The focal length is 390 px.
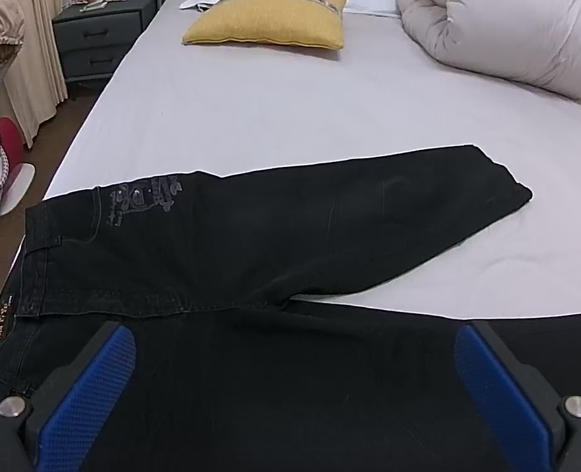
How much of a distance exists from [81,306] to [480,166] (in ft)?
2.137

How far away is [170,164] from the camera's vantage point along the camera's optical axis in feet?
1.888

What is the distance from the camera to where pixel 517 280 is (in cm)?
45.8

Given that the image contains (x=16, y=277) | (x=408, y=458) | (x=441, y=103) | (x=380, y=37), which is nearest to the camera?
(x=408, y=458)

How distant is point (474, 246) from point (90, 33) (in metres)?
2.130

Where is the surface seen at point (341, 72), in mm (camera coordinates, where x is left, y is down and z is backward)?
(-121, -387, -862)

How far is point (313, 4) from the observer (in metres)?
0.959

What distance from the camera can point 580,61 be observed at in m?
0.806

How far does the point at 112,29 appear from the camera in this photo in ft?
5.641

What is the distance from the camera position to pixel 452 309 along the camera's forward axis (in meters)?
0.423

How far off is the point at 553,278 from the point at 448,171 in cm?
25.2

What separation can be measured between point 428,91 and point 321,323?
2.266ft

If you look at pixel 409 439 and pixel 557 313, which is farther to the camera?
pixel 557 313

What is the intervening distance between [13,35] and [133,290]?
1.208 metres

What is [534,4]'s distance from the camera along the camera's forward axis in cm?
74.4

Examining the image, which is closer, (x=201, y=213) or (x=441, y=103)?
(x=201, y=213)

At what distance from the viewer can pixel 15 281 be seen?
1.264 feet

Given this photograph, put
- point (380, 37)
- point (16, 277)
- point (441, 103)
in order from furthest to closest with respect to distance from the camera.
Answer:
point (380, 37), point (441, 103), point (16, 277)

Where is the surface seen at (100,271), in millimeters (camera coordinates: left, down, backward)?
(225, 45, -420)

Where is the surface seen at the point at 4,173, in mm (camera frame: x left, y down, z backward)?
(1078, -213, -1161)

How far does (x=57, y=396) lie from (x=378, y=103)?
2.608 ft

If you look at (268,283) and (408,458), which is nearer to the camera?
(408,458)

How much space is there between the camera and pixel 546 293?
0.443 m
